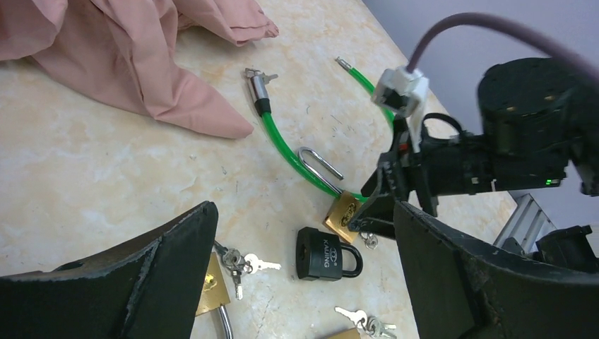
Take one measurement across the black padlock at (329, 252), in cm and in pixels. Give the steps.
Actual span ≈ 5.1 cm
Opposite edges: (328, 280), (330, 234)
Span in the image = sqrt((330 - 328)^2 + (280 - 234)^2) = 46 px
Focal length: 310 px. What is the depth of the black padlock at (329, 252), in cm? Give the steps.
Distance = focal length * actual span / span in the image = 310 * 5.1 / 46 = 34.4 cm
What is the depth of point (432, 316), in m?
0.103
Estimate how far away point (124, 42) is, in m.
0.259
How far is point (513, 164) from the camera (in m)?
0.250
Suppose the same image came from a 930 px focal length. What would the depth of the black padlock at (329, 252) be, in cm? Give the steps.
Distance = focal length * actual span / span in the image = 930 * 5.1 / 46 = 103.1 cm
